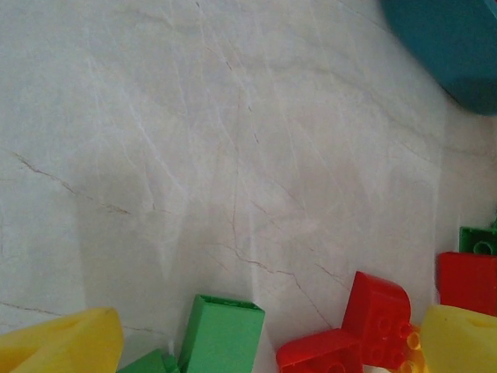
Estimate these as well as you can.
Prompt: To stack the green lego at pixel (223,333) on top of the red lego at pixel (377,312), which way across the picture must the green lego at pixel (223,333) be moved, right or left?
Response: Right

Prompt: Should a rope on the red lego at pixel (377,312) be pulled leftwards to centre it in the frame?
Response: Yes

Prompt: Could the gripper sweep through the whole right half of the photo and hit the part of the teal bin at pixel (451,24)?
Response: Yes

